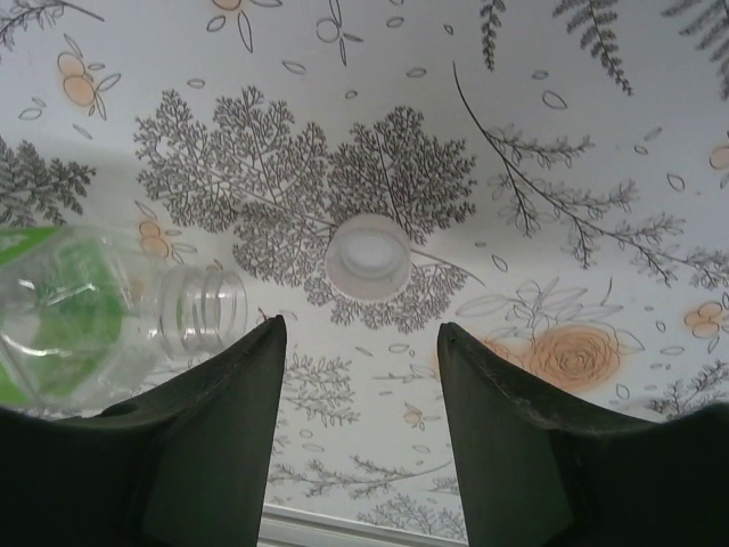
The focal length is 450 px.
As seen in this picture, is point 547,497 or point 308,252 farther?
point 308,252

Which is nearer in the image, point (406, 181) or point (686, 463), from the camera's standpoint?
point (686, 463)

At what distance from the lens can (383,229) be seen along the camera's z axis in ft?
0.545

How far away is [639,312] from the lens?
0.176 m

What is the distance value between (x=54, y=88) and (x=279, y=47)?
0.079 metres

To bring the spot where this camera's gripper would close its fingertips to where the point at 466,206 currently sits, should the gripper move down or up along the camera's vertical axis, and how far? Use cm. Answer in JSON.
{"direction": "up", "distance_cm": 4.2}

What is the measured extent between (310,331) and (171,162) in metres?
0.086

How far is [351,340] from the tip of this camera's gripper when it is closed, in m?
0.047

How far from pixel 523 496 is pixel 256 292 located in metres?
0.138

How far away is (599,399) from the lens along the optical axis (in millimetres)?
201

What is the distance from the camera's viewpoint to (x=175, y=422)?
65mm

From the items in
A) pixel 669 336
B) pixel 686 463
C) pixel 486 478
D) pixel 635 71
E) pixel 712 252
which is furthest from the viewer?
pixel 669 336

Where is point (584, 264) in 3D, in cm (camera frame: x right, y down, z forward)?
(8.2, -0.3, 16.7)

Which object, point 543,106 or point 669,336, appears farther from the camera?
point 669,336

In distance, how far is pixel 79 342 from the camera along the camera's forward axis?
0.513 feet

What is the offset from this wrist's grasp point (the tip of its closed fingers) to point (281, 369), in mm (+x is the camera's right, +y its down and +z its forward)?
(-25, 12, -8)

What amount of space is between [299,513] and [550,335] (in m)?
0.185

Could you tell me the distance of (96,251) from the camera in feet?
0.563

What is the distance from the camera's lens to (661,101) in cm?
13.6

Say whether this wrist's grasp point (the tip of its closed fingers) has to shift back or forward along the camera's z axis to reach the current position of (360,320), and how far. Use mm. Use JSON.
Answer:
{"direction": "forward", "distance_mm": 40}

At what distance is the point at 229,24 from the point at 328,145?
4.6 centimetres

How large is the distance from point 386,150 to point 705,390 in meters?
0.173

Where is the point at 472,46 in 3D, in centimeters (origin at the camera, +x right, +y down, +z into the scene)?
(3.1, -6.7, 13.3)

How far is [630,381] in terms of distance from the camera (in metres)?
0.194

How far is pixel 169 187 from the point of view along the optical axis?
0.164 metres

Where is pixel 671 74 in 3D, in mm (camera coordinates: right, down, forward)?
(91, -59, 132)

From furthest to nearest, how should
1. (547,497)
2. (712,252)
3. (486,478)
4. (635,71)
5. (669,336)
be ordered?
(669,336) → (712,252) → (635,71) → (486,478) → (547,497)
